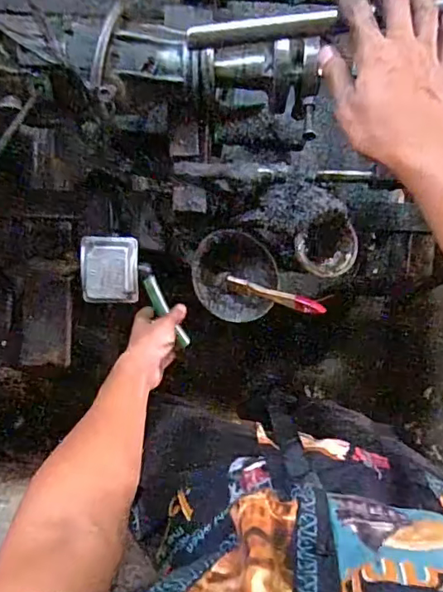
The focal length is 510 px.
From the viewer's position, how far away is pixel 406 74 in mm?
361

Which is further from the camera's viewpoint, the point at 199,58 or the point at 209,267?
the point at 209,267

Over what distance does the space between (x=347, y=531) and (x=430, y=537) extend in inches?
2.13

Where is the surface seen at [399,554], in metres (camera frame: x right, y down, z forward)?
(0.104, 0.151, 0.288)

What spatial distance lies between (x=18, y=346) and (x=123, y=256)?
68.7cm

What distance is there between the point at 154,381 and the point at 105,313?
67.0cm

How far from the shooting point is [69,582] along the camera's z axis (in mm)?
329

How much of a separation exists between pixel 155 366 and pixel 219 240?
0.200 m

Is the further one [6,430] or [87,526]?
[6,430]

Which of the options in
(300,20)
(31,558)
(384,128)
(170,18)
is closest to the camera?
(31,558)

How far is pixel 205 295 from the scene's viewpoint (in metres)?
0.694

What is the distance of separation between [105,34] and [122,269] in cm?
26.7

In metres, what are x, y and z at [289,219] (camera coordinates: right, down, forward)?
(0.085, -0.095, 0.631)

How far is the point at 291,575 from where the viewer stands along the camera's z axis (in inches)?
11.60

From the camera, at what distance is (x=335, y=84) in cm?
39.5

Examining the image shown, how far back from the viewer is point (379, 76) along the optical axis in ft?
1.211

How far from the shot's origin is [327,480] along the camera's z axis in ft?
1.408

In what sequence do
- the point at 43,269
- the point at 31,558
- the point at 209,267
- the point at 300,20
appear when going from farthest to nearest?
the point at 43,269 > the point at 209,267 > the point at 300,20 > the point at 31,558

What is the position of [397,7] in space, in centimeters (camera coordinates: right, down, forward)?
(13.4, -22.0, 38.9)

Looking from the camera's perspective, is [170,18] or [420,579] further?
[170,18]

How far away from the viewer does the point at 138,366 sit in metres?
0.564

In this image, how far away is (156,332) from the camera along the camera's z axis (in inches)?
24.03

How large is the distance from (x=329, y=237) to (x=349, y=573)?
45.6 cm
